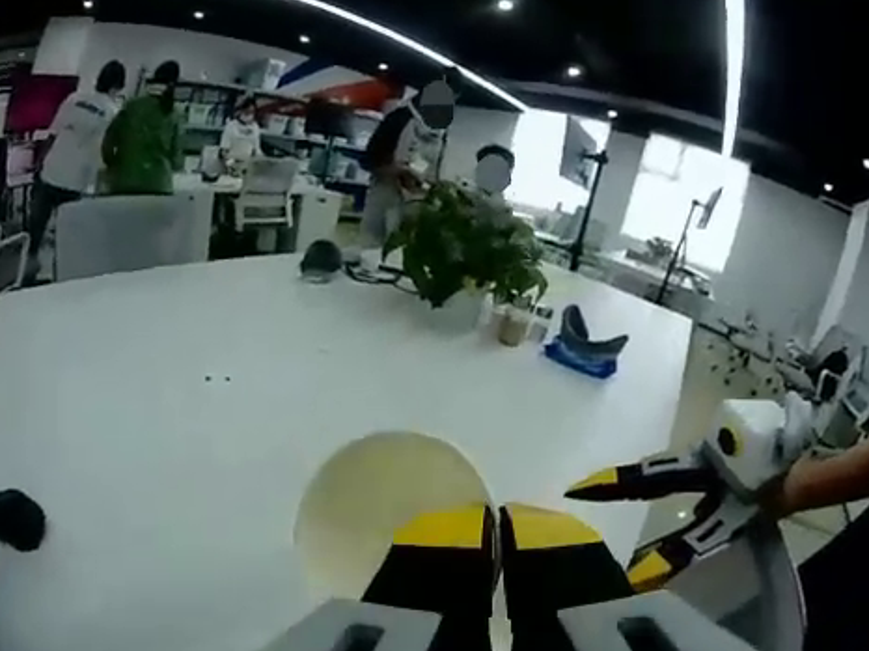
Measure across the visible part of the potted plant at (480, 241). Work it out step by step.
True size ≈ 33.6 cm
Edge pixels: (386, 247), (535, 238)
Size in pixels = √((535 - 386)² + (247 - 238)²) = 149 px
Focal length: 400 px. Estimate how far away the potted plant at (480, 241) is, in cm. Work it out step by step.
Depth = focal length × true size / size in pixels = 400 × 33.6 / 149 = 90.2 cm
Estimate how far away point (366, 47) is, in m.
4.577
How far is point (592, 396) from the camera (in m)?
0.781
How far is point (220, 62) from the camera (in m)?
3.334
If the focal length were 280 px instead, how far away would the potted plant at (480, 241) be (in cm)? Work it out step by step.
Depth = focal length × true size / size in pixels = 280 × 33.6 / 149 = 63.1 cm
